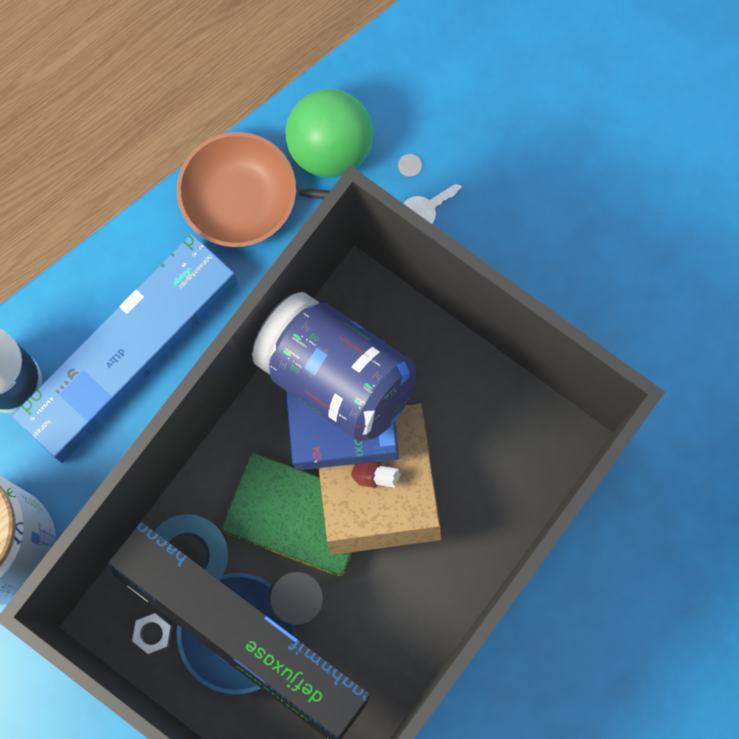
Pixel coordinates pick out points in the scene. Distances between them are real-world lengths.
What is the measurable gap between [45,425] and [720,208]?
0.542 metres

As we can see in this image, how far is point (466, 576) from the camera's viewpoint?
1271mm

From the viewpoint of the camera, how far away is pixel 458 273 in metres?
1.180

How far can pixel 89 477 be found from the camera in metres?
1.287

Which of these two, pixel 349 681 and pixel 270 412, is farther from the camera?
pixel 270 412

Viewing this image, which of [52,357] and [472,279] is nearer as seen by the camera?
[472,279]

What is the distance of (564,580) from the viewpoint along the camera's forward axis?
1.273 m

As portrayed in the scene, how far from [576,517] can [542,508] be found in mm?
27

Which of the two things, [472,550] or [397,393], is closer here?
[397,393]

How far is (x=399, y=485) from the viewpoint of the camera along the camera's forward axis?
48.38 inches

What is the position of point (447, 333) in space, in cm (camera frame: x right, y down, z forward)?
(5.9, -2.7, 130.5)

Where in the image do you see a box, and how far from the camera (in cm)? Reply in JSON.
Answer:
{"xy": [125, 349], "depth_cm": 126.9}

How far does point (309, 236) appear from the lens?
114.7cm

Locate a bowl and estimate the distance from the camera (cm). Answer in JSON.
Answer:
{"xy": [236, 189], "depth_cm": 132.5}

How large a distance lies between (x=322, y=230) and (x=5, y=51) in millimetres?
1037

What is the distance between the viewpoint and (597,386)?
120.0 cm

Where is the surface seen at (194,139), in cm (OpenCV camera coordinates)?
(-21.0, -27.7, 205.8)

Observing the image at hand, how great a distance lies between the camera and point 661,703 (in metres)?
1.257

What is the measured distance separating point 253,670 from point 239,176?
0.398 m
